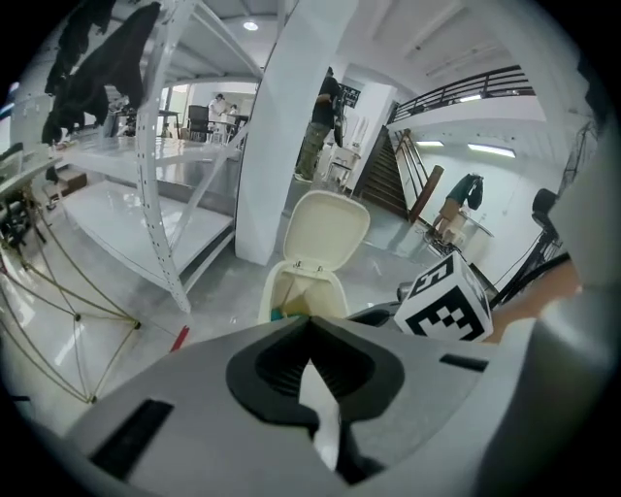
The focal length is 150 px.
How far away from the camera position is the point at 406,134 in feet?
10.54

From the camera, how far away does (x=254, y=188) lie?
0.66m

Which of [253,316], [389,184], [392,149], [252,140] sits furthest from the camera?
[392,149]

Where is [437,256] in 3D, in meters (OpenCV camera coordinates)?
(1.563, 0.132, 1.430)

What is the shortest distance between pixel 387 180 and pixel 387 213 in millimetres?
1234

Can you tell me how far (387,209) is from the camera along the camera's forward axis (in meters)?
2.68

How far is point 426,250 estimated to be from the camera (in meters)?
1.43

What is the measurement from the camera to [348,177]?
242.7 centimetres

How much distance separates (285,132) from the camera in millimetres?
519

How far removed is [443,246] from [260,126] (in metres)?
2.85

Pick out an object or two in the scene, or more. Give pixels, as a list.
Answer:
- bin (282, 292)

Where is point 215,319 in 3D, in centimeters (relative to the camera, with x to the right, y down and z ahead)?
(-41.7, 33.5, 55.4)

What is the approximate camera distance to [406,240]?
1429 mm

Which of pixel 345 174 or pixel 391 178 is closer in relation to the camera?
pixel 345 174

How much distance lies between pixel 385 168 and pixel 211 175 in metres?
3.88

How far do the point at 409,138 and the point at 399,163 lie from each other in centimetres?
83.5

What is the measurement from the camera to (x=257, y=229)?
2.565 ft
